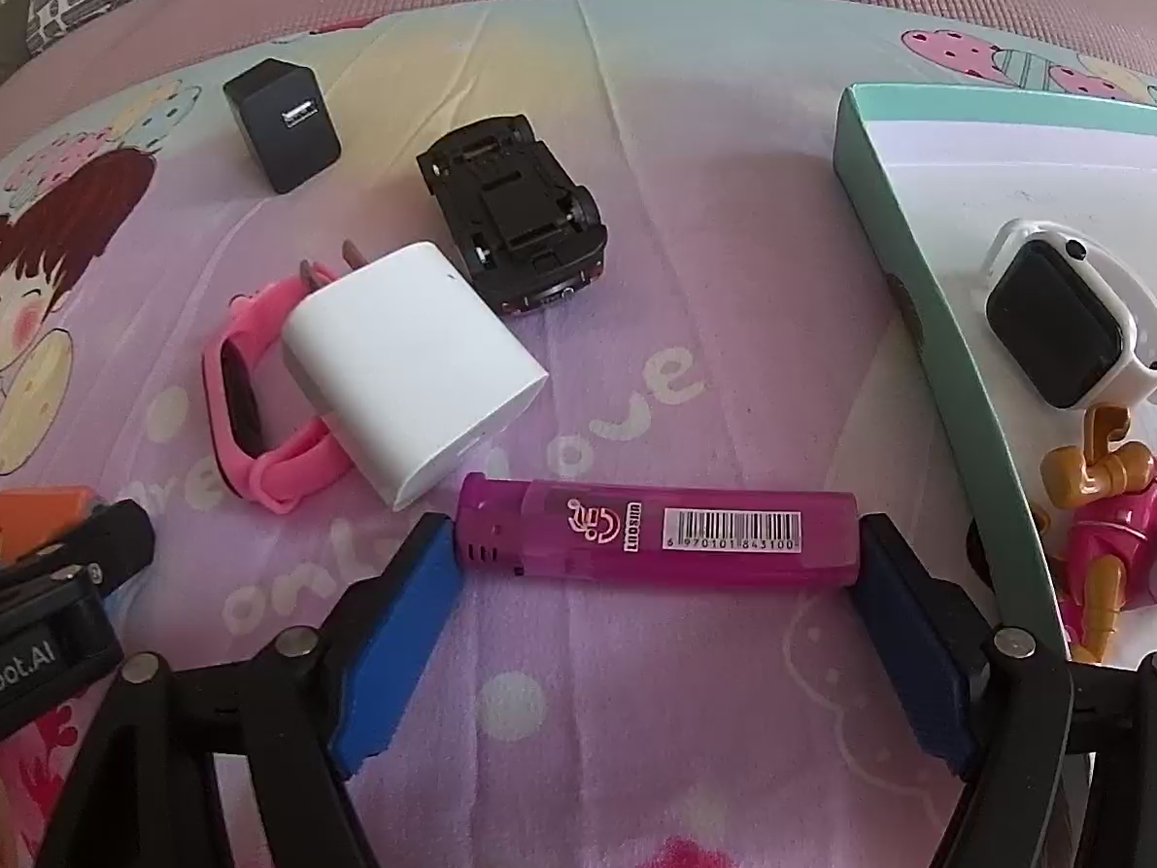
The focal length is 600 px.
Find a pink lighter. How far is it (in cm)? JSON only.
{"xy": [658, 530], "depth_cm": 10.9}
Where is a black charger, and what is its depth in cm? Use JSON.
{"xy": [286, 136], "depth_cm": 17.7}
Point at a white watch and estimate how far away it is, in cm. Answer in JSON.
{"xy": [1080, 316], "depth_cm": 11.0}
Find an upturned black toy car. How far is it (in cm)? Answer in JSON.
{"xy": [517, 224], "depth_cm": 13.7}
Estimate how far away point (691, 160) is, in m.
0.183
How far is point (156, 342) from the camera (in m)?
0.150
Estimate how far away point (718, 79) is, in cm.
21.1
